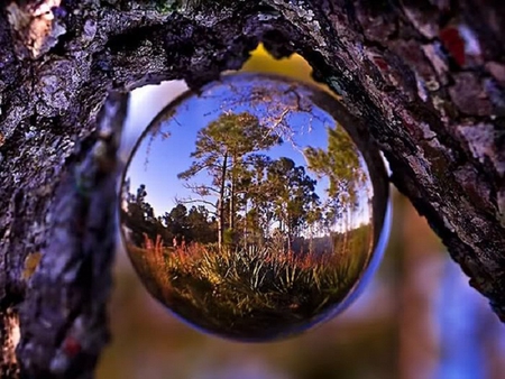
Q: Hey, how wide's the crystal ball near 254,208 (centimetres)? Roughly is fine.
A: 8 cm
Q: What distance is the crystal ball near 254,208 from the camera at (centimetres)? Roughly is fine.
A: 31 cm
